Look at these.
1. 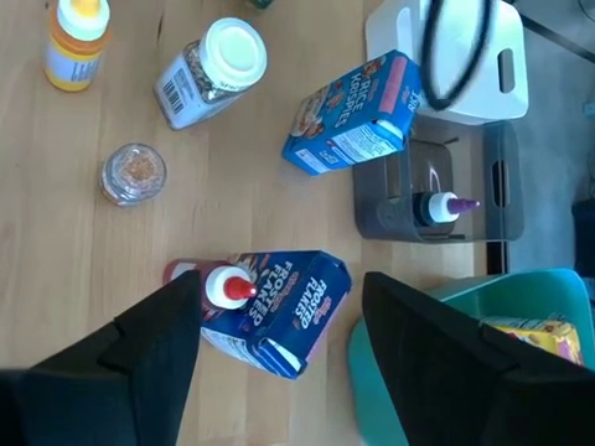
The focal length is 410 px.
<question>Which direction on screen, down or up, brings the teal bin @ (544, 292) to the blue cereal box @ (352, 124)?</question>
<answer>up</answer>
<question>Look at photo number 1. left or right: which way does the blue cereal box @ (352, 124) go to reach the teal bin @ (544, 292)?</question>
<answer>right</answer>
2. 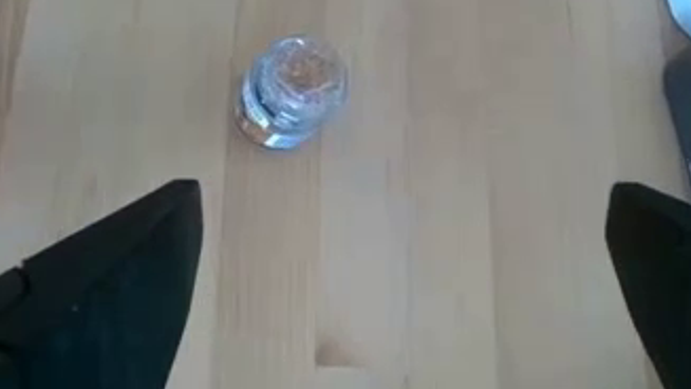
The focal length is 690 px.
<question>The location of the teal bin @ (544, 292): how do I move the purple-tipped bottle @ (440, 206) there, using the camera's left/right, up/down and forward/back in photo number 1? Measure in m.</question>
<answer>right: 0.168 metres, down: 0.097 metres, forward: 0.096 metres</answer>
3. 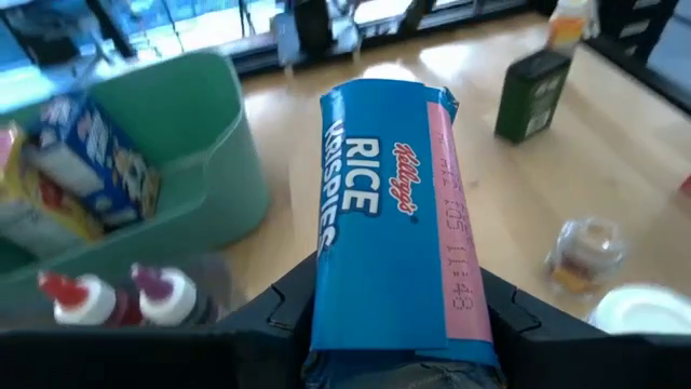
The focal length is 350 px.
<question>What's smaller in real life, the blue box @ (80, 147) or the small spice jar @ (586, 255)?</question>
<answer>the small spice jar</answer>
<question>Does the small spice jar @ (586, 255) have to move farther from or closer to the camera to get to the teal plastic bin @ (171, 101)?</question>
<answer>farther</answer>
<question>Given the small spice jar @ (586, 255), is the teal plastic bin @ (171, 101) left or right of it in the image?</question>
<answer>left</answer>
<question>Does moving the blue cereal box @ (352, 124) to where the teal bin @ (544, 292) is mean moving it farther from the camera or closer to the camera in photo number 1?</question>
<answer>farther</answer>
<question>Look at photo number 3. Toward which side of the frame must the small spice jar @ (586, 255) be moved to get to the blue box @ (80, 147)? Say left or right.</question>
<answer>left</answer>
